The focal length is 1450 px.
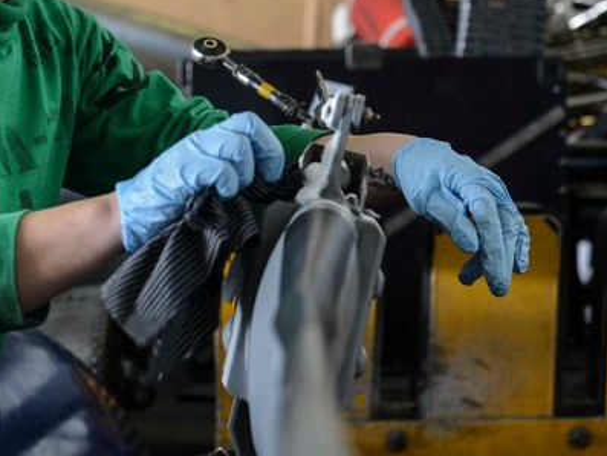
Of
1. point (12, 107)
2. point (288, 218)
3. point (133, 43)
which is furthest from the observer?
point (133, 43)

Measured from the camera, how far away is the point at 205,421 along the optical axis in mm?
3871

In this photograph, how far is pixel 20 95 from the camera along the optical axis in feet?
5.27

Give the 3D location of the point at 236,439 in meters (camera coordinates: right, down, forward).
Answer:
(-0.06, 0.20, 1.40)

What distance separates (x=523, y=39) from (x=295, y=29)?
2.55m

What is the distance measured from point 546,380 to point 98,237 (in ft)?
5.69

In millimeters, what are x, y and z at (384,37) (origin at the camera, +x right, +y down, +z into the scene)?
(262, -615, 4658)

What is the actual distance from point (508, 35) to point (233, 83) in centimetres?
66

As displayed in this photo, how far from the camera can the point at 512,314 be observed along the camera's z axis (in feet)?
9.12

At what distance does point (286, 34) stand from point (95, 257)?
4422 millimetres

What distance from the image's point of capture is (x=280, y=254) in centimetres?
123

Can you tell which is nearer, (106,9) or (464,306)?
(464,306)

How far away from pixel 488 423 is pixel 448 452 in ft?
0.31

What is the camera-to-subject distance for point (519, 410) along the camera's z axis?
111 inches

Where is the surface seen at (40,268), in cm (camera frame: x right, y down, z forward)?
(-22, 3, 120)

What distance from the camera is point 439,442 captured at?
110 inches

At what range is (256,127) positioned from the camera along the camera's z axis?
1264 mm

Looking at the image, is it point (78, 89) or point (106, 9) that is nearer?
point (78, 89)

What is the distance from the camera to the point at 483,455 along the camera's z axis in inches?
111

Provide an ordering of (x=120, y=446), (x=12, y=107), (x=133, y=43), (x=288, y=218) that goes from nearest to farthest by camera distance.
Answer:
(x=288, y=218) → (x=12, y=107) → (x=120, y=446) → (x=133, y=43)

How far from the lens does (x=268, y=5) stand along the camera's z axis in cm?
558

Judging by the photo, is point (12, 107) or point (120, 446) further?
point (120, 446)

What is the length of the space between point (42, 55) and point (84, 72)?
100 millimetres
